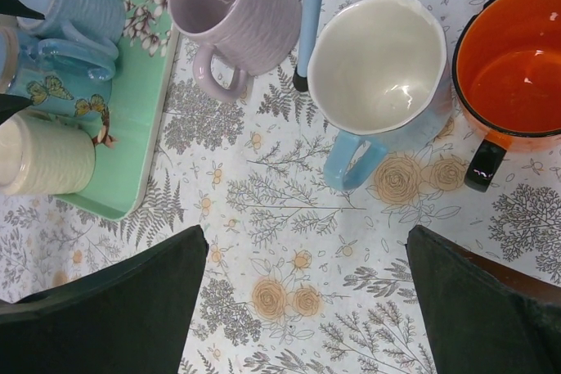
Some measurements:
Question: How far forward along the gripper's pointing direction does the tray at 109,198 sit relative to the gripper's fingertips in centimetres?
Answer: 20.8 cm.

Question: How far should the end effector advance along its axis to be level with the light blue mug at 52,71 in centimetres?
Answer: 28.5 cm.

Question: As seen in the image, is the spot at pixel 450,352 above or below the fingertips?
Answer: Below.

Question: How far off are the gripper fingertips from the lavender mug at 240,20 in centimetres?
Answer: 22.4 cm.

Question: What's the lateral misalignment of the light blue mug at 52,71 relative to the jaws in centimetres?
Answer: 29.8 cm left.

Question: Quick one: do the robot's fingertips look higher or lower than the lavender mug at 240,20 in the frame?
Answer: Lower.

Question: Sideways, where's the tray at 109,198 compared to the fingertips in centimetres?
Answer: 26.3 cm left.

